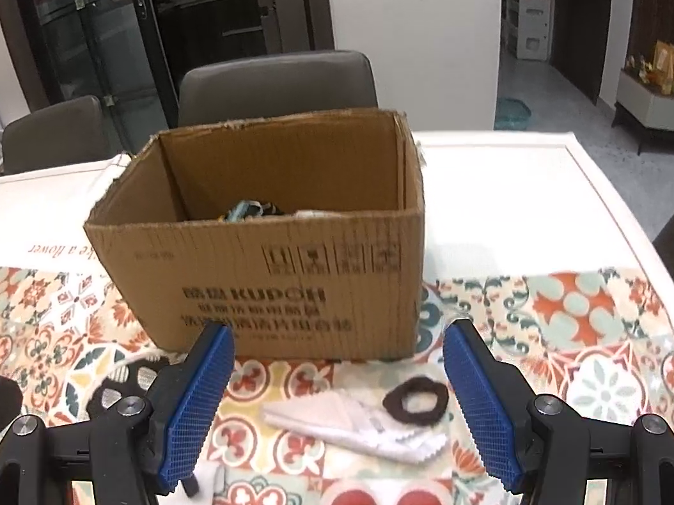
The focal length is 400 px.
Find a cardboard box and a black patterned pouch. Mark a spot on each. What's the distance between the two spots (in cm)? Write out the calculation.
Cardboard box: at (268, 268), depth ≈ 23.9 cm
Black patterned pouch: at (121, 383), depth ≈ 25.2 cm
Gap in the image plane ≈ 15.6 cm
Depth gap = 25.2 − 23.9 = 1.3 cm
Distance = √(gap in the image plane² + depth gap²) = √(15.6² + 1.3²) = 15.7 cm
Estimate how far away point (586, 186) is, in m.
0.46
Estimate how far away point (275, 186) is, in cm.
37.4
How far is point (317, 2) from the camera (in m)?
1.19
